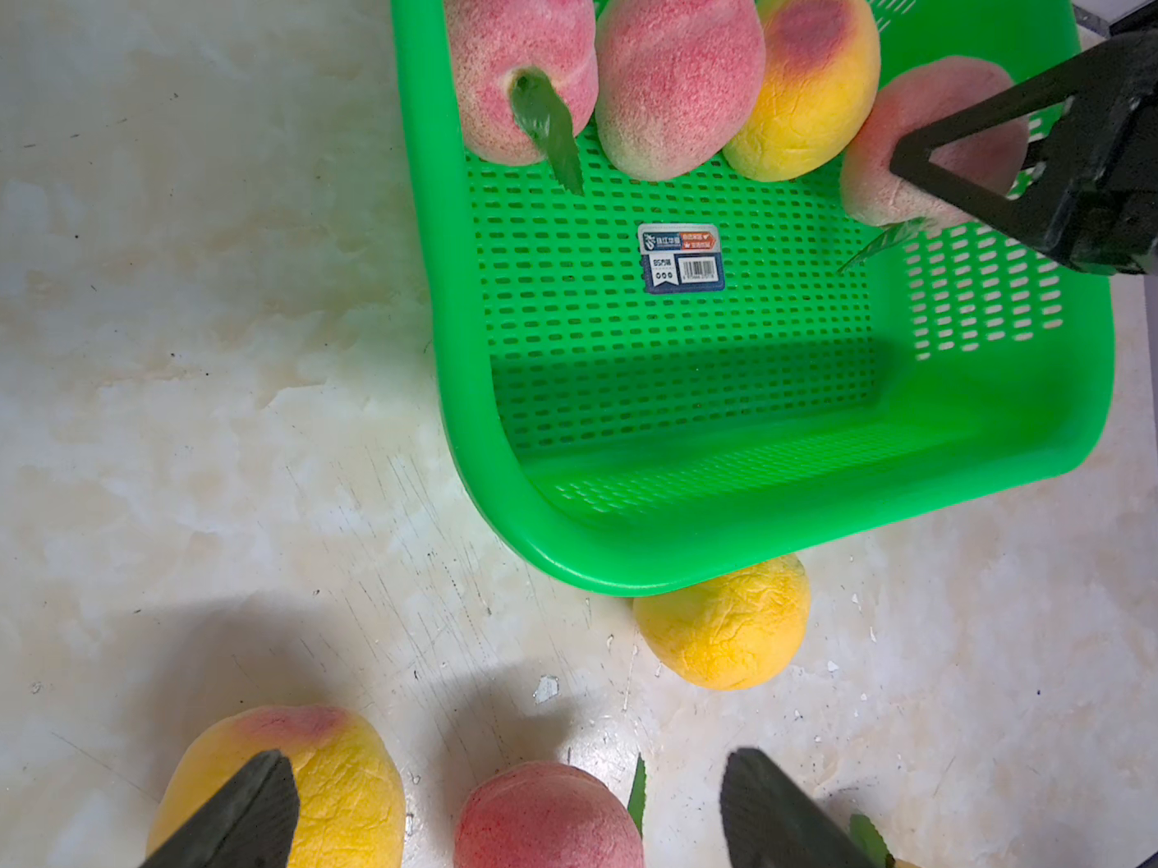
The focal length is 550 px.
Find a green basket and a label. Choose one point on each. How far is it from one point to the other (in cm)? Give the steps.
Green basket: at (678, 436), depth ≈ 28.6 cm
Label: at (684, 261), depth ≈ 29.2 cm
Offset across the image ≈ 8.7 cm
Depth offset = 29.2 − 28.6 = 0.6 cm
Distance = √(offset across the image² + depth offset²) = √(8.7² + 0.6²) = 8.7 cm
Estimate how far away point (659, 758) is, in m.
0.287
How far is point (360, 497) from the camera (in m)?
0.230
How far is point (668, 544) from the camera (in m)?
0.175
